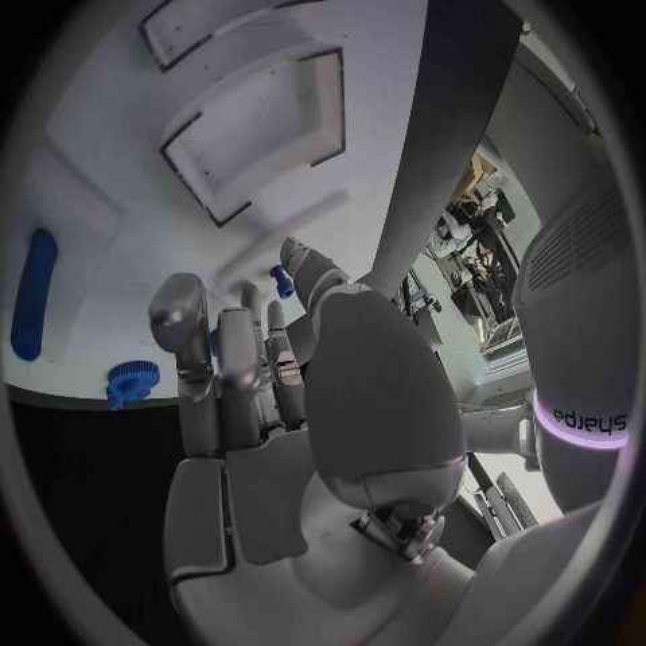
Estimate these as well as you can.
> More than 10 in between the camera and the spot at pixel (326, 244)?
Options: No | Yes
No
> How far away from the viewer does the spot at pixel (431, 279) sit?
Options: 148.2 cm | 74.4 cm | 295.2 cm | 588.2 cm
295.2 cm
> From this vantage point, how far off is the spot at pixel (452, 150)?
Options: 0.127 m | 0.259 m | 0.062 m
0.127 m
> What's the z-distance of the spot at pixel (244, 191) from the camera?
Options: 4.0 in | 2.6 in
2.6 in
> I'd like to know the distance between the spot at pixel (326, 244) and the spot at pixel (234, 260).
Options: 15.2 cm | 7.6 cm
7.6 cm
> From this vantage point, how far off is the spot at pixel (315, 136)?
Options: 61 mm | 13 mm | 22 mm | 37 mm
61 mm
